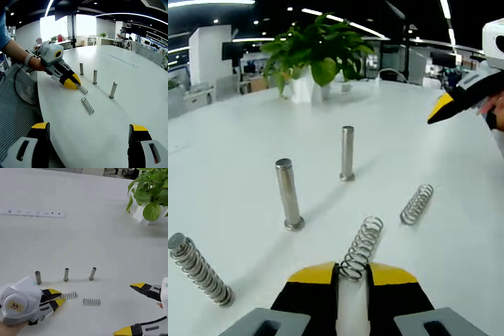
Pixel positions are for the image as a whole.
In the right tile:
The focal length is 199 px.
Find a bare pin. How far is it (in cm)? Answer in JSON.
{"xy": [288, 195], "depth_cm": 13.6}
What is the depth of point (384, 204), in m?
0.185
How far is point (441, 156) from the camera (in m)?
0.283
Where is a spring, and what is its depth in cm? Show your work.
Position in the image: (360, 243)
Opposite edges: (352, 242), (374, 253)
Apparent span = sqrt((374 - 352)**2 + (253 - 242)**2) = 25 px
Real span ~ 1.8 cm
Depth = focal length * real span / apparent span = 199 * 1.8 / 25 = 14.3 cm
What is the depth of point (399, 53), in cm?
442.4
